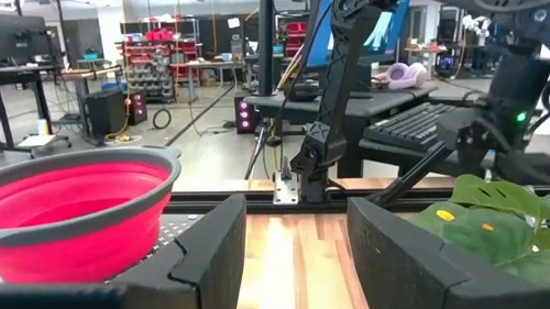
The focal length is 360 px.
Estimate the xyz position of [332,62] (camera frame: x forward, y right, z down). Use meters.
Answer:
(0.613, 0.099, -0.159)

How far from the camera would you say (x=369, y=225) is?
0.292ft

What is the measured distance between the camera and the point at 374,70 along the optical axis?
131.9cm

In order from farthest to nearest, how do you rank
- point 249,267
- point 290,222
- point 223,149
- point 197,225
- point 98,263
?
point 223,149 → point 290,222 → point 249,267 → point 98,263 → point 197,225

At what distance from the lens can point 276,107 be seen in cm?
110.4

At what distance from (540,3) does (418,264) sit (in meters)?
0.47

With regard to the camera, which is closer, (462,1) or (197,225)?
(197,225)

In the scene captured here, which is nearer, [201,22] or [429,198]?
[429,198]

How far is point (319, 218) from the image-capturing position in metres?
0.69

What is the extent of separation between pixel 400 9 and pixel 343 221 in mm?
978

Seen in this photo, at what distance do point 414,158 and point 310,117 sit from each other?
0.946 ft

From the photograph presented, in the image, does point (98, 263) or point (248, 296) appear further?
point (248, 296)

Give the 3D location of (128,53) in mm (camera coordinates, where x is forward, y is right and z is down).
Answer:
(4918, -2068, -1427)

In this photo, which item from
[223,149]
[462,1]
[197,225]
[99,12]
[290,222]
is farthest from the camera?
[99,12]

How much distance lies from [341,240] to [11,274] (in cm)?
47.4

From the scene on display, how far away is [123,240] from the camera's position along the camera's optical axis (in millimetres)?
297

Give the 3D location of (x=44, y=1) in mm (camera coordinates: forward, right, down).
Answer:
(4531, -3037, -2017)

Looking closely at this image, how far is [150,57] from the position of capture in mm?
4985

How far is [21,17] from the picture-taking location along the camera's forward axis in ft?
11.25

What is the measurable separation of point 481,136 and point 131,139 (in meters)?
4.09

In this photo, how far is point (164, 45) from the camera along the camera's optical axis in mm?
4985

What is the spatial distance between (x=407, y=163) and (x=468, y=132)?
0.42 metres

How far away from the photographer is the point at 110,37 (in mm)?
4835
